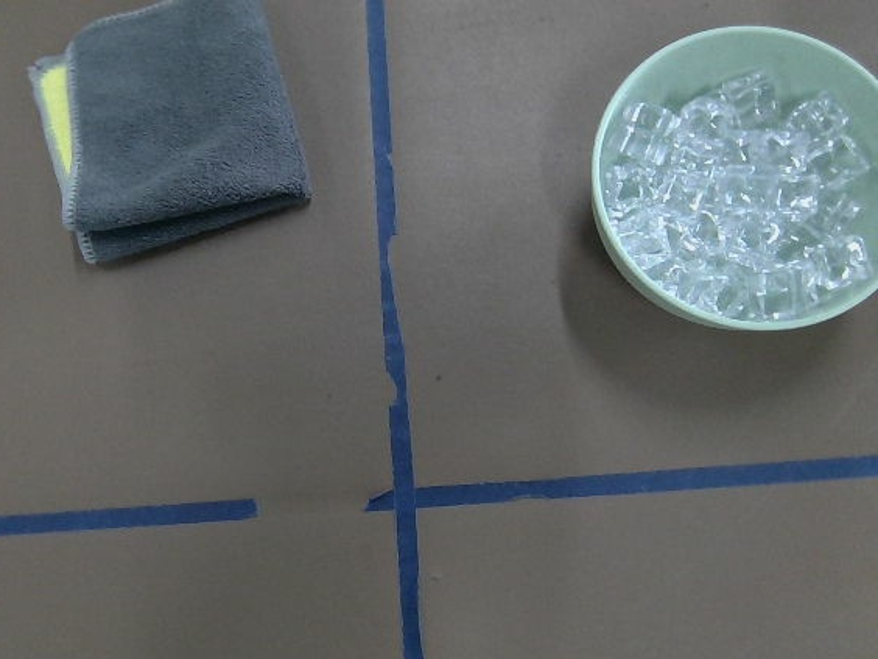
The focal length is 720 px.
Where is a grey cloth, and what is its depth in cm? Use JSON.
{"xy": [184, 133], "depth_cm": 36.9}
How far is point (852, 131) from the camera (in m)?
0.322
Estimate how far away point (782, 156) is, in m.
0.328
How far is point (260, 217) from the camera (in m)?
0.374
